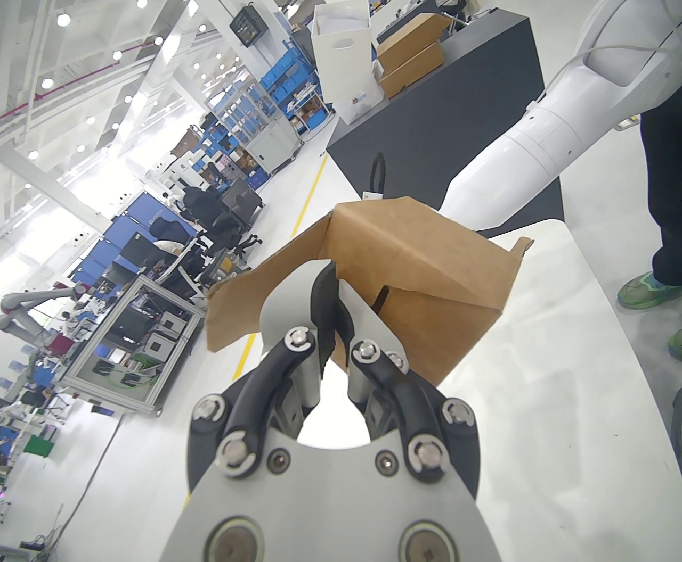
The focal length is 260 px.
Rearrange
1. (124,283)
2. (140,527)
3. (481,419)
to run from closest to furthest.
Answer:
(481,419) < (140,527) < (124,283)

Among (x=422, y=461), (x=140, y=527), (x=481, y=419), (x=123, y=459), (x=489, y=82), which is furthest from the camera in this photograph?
(x=123, y=459)

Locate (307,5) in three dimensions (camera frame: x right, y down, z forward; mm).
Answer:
(-563, -6312, 5298)

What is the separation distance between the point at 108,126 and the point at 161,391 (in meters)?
6.544

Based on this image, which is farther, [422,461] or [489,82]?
[489,82]

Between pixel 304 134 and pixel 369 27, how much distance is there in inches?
243.20

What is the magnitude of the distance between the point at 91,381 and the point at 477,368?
3.082m

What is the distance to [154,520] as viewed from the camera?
1.620 metres

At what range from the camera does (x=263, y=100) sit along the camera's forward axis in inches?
199.51

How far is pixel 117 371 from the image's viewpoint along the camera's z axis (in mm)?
2367

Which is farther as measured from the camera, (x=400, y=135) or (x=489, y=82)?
(x=400, y=135)

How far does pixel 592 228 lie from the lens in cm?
107.0

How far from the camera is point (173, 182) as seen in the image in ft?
12.660

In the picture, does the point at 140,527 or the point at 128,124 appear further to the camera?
the point at 128,124

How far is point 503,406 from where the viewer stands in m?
0.374

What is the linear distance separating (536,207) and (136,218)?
685.9 centimetres

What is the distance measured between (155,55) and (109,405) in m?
7.083

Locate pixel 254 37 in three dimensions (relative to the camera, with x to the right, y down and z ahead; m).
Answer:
(-1.581, -4.998, 4.833)

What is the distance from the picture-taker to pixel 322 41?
2.670ft

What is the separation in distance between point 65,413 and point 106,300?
4.216m

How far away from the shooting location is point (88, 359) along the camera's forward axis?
7.325 feet

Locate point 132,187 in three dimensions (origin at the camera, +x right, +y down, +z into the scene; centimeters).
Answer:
(-472.6, -228.9, 577.2)

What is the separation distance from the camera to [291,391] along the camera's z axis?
0.085 m
